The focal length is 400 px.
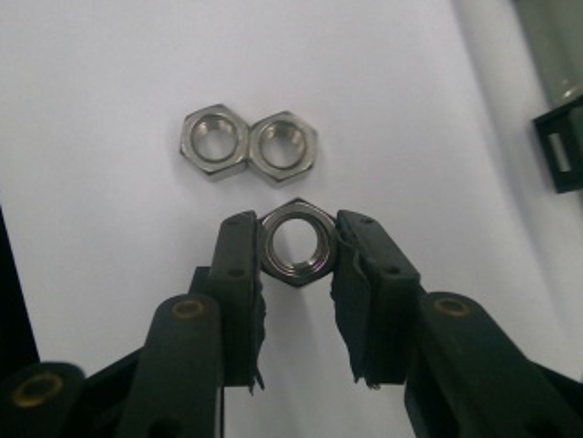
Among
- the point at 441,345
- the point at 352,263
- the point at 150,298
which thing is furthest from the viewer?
the point at 150,298

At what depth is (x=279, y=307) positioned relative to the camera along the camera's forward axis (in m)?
0.131

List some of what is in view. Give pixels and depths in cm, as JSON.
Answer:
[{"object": "steel hex nut", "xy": [297, 272], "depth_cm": 10.0}]

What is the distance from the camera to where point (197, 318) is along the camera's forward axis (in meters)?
0.066

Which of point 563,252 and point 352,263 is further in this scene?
point 563,252

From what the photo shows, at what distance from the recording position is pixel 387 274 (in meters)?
0.073

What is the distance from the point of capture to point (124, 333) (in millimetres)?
125

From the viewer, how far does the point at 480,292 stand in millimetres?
137

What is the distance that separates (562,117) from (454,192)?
37 millimetres

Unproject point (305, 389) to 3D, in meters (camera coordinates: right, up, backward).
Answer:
(0.004, -0.055, -0.129)

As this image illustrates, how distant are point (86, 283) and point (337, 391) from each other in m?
0.089

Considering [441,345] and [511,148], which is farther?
[511,148]

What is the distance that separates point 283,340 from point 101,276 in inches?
2.49

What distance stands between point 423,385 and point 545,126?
106 mm

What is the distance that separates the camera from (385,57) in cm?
14.1

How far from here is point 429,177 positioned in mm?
139

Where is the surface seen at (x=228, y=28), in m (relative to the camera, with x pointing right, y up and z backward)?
(-0.022, 0.066, -0.136)

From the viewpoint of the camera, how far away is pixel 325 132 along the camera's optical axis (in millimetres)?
137
